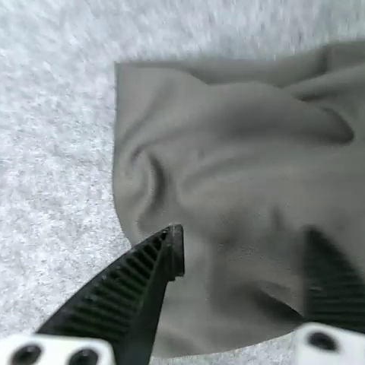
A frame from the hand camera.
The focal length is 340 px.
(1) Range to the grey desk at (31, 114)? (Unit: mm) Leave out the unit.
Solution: 186
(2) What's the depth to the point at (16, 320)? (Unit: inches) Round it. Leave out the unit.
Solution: 9
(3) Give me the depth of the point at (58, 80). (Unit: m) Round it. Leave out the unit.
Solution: 0.18
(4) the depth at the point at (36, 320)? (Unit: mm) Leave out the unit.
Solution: 225
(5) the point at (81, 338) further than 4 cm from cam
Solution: yes
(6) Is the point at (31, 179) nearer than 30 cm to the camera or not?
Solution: yes
